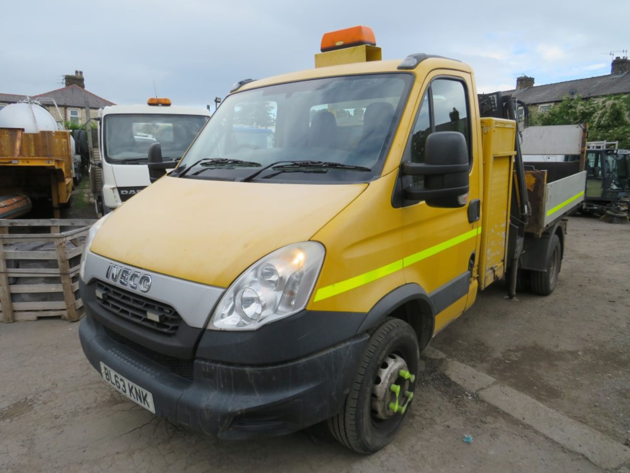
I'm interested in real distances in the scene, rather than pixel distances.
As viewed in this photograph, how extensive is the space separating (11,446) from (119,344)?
1027 millimetres

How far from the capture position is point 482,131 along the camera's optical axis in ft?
11.5

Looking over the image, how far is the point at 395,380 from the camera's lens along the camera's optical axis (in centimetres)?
261

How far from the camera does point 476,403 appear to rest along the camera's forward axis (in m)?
3.24

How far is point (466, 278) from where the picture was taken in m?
3.42

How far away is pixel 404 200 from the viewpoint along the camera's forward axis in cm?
254

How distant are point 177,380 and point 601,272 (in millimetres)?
7016

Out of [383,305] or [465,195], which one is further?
[465,195]

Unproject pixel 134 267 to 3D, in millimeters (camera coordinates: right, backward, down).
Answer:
(-960, -2334, 166)

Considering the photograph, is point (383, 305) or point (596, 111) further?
point (596, 111)

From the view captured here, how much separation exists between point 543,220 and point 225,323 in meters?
4.05

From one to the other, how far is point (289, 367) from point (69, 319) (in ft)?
11.7

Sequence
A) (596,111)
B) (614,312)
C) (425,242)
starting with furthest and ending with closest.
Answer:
1. (596,111)
2. (614,312)
3. (425,242)

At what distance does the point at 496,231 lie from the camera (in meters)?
3.88

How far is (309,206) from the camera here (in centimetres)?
227

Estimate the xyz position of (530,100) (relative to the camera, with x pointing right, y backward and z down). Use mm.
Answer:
(19410, -39719, -12303)

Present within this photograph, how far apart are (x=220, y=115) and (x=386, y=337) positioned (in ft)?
7.54

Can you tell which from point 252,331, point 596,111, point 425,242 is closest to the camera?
point 252,331

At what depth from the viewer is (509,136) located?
12.8ft

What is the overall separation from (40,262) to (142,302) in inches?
126

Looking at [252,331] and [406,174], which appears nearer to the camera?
[252,331]

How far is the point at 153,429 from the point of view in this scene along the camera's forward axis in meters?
2.86

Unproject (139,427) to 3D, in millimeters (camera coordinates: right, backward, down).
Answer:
(-1147, -2883, 1250)
